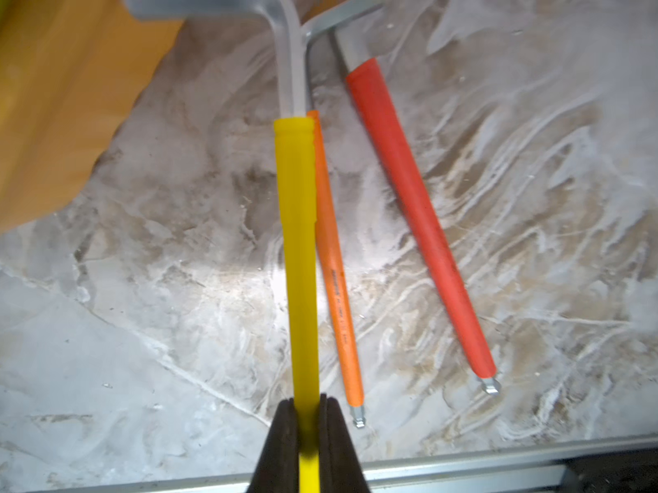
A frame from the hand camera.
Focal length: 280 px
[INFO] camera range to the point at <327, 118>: 0.130 m.
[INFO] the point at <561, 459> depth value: 0.231 m.
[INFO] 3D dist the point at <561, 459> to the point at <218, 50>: 0.352 m.
